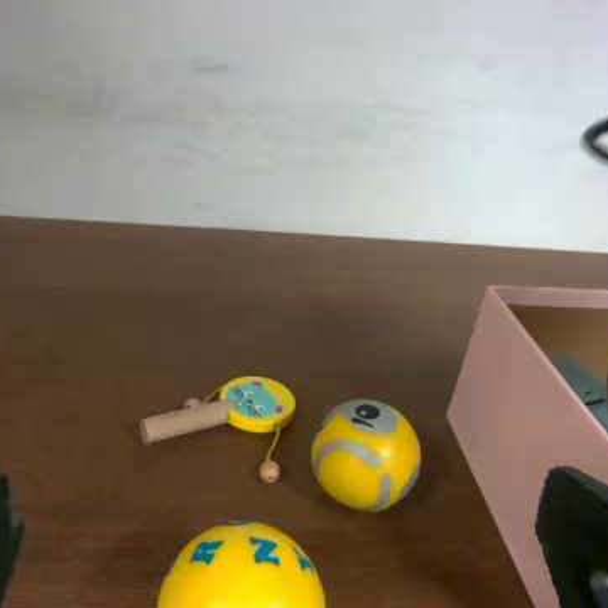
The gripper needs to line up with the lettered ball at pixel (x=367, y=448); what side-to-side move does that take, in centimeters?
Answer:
right by 4.2
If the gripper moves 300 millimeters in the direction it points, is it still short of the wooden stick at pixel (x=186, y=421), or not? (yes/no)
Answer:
no
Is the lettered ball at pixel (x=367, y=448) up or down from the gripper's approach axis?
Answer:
down
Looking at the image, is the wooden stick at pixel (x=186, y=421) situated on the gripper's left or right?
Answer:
left
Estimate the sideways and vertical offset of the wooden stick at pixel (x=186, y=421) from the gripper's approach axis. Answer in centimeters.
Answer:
left by 5.8, then down by 13.6
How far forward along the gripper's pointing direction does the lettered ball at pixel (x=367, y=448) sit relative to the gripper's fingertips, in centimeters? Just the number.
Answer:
14.3
